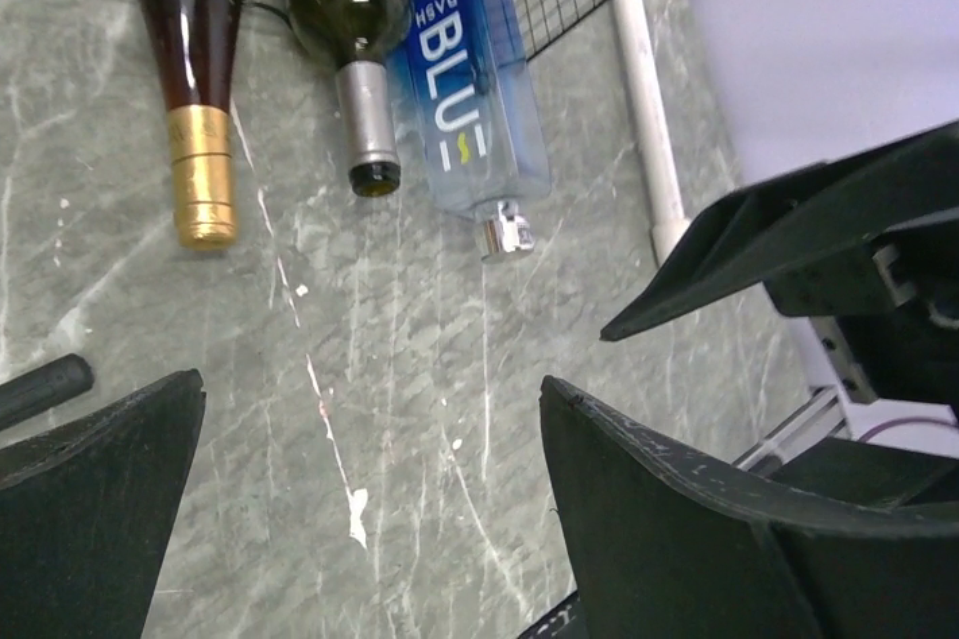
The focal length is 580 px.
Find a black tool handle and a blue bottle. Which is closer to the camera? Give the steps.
Black tool handle: pixel (51, 383), depth ~ 25.4 cm
Blue bottle: pixel (460, 72), depth ~ 34.8 cm
Comparison: 25.4 < 34.8
Closer: black tool handle
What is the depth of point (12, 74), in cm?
27.7
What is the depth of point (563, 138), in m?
0.500
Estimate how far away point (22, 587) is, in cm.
7.8
